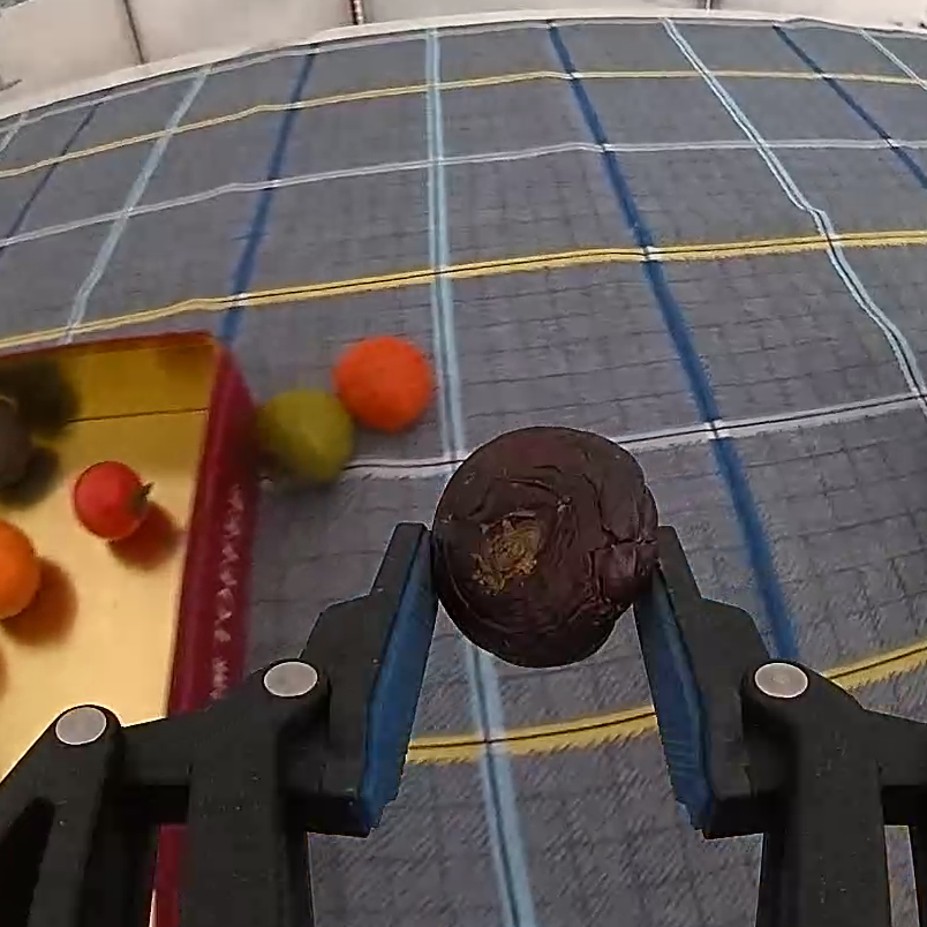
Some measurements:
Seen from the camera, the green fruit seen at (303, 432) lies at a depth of 24.6 cm.
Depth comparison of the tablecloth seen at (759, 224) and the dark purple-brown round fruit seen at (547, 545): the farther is the tablecloth.
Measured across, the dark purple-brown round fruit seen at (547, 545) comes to 3.4 cm.
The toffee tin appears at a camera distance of 19.7 cm.
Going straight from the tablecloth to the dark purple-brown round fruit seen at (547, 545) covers 31.3 cm.
